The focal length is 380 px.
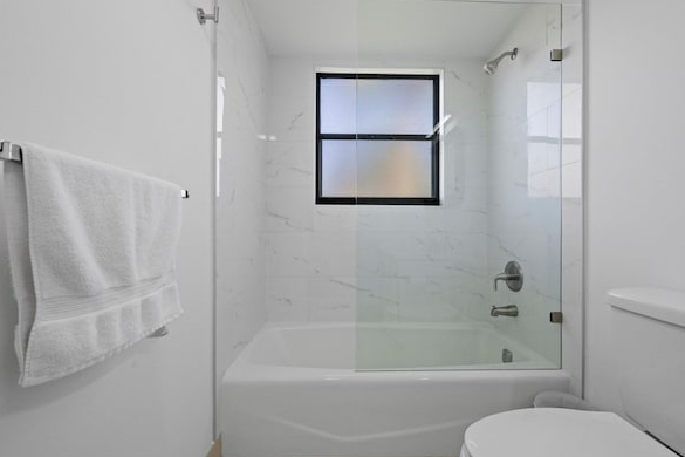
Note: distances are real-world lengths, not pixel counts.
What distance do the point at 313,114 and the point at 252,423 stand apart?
1966mm

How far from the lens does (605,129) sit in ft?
5.07

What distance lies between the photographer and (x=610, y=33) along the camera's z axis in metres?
1.53

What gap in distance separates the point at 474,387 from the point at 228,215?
4.64ft

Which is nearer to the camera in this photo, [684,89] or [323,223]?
[684,89]

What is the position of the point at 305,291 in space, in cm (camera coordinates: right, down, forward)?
(-26, 44, 267)

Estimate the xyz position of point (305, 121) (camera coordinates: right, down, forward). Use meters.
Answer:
(-0.26, -0.76, 2.70)

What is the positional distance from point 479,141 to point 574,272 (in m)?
0.76

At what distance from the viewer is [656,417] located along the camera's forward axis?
1021mm

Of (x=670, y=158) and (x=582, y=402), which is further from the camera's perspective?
(x=582, y=402)

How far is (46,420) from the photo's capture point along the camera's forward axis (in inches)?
29.5

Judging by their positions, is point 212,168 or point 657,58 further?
point 212,168

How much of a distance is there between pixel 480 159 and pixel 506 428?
3.99 feet

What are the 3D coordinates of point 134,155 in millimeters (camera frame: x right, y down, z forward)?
(-574, -201, 1058)

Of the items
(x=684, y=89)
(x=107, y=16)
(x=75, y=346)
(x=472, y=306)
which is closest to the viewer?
(x=75, y=346)

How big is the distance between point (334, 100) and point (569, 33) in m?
1.48

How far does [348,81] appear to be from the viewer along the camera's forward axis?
8.98ft

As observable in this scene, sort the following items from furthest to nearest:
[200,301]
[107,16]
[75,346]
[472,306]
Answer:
[472,306] → [200,301] → [107,16] → [75,346]

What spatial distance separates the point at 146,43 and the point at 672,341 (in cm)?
166

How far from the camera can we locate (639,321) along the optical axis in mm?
1089

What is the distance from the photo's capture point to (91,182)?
733mm

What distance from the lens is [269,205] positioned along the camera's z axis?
268 centimetres

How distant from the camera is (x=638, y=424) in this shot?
1.12 metres
